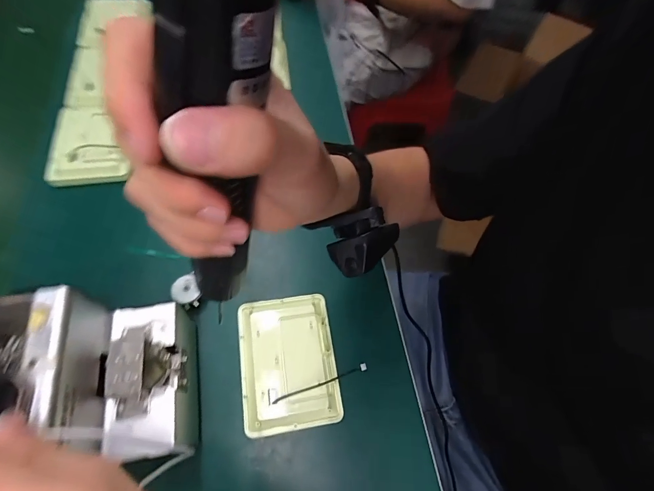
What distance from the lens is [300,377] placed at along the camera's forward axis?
35.6 cm

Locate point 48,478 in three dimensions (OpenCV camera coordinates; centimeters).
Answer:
(-13.7, 11.5, 16.9)

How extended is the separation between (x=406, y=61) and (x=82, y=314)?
906mm

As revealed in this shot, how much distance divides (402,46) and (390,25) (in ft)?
0.31

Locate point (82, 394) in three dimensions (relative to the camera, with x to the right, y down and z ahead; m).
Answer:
(-0.193, 0.117, 0.272)

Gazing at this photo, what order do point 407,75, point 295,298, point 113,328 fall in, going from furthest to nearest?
point 407,75 > point 295,298 > point 113,328

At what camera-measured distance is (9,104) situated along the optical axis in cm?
103.6

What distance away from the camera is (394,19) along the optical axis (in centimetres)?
73.8

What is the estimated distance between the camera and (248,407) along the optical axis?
343mm

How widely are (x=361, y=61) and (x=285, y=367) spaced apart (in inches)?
30.66

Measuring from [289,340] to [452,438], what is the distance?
0.29 m

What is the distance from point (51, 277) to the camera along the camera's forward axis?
0.45m

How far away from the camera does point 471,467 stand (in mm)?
470

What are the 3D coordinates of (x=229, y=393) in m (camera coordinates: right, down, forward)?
(-0.105, 0.158, 0.369)

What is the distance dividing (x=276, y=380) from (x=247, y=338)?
54 mm

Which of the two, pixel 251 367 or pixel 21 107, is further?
pixel 21 107

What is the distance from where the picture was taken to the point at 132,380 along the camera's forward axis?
269 millimetres

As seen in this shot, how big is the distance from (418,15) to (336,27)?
0.26 m

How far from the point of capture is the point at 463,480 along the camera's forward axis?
469 millimetres

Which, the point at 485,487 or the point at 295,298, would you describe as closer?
the point at 295,298

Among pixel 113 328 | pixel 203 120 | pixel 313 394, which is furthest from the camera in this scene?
pixel 313 394

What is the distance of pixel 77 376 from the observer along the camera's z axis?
0.27 metres
